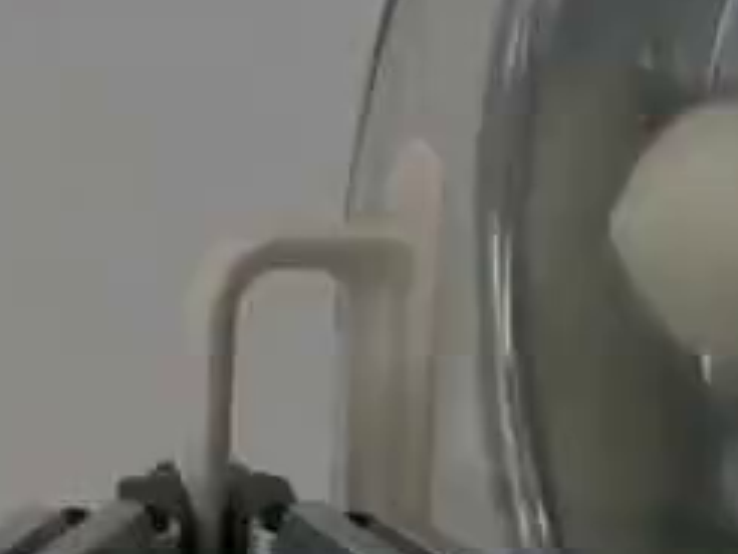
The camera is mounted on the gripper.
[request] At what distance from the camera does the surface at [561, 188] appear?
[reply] 33 cm.
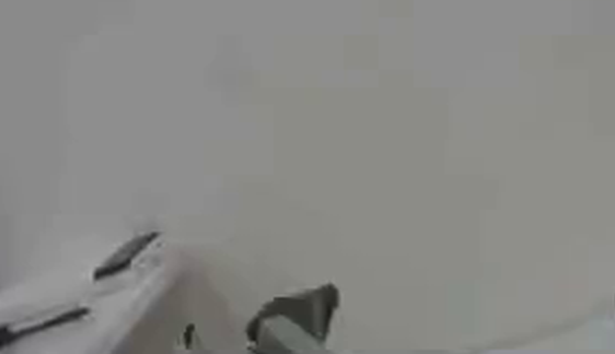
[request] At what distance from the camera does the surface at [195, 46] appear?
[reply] 72 cm.
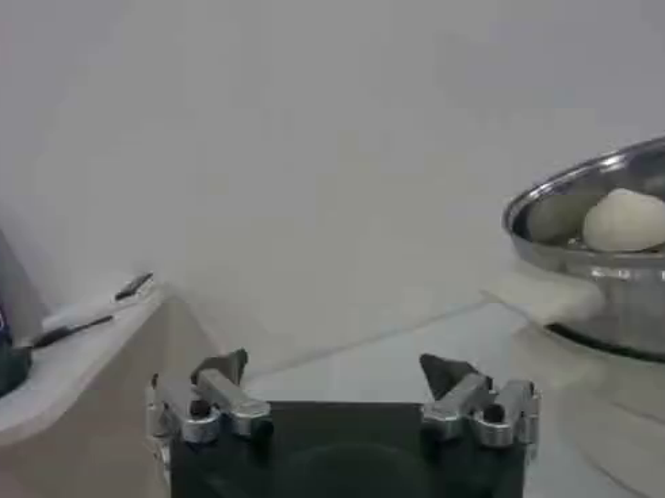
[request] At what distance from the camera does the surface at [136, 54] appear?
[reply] 66 cm.
